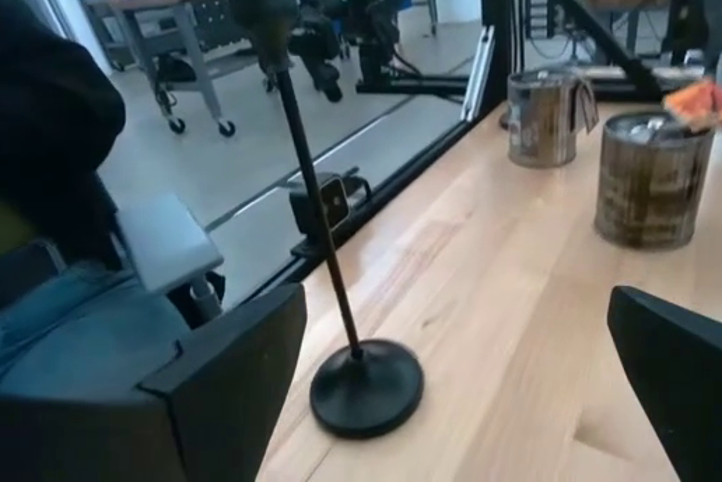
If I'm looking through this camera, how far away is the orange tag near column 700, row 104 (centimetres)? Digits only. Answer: 33.8
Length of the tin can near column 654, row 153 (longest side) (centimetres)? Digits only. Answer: 10.8
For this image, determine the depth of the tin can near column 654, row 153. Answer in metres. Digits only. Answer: 0.314
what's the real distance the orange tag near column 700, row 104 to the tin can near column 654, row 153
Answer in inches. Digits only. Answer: 2.6
